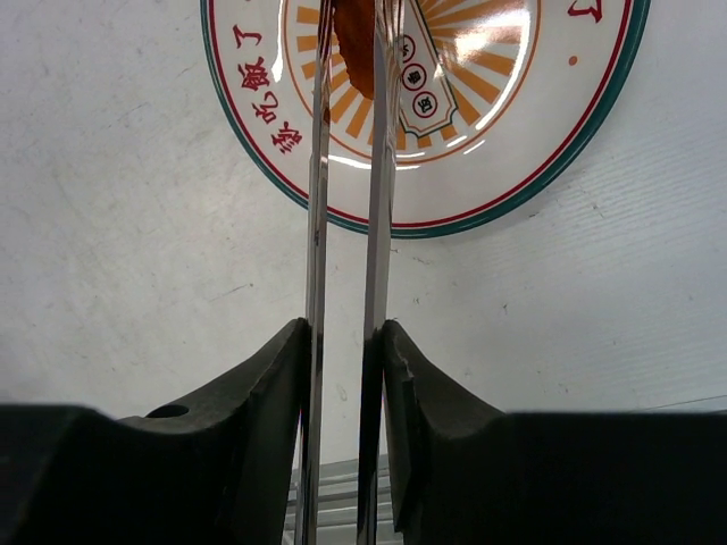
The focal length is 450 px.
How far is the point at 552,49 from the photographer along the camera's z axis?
0.632 ft

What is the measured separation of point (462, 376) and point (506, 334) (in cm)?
4.1

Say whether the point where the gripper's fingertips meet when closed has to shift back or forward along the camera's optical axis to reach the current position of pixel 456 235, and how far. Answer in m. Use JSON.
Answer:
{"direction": "forward", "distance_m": 0.099}

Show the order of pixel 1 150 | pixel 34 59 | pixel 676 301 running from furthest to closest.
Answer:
pixel 1 150 > pixel 34 59 > pixel 676 301

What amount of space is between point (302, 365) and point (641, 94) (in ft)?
0.62

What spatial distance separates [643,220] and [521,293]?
0.07m

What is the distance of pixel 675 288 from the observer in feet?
0.73

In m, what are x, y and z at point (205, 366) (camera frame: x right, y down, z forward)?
(-0.127, 0.069, 0.354)

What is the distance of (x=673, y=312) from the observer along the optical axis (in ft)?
0.74

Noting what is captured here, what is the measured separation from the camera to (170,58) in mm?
263

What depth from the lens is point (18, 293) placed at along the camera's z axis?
1.300ft

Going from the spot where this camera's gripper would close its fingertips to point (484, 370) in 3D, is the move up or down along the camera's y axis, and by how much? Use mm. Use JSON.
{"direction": "down", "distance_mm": 40}

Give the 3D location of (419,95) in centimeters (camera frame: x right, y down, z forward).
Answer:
(2.8, -9.1, 22.1)

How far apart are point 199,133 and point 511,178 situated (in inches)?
7.46

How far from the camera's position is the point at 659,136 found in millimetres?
200

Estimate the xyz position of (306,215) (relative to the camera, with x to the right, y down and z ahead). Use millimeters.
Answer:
(-35, -39, 273)

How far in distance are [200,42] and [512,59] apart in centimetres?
17.3

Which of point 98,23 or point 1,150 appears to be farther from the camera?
point 1,150

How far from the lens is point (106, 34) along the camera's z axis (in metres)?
0.27

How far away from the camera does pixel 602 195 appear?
8.52 inches

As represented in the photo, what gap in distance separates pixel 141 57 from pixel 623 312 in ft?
1.03

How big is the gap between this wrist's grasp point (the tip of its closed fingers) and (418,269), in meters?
0.12

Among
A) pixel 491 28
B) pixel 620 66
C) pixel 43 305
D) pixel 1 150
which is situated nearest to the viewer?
pixel 620 66

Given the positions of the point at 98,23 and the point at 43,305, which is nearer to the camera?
the point at 98,23

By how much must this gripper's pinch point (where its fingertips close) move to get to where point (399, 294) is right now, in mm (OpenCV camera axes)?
(28, -7, 124)

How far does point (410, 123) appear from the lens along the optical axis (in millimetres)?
227

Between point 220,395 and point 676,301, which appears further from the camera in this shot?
point 676,301
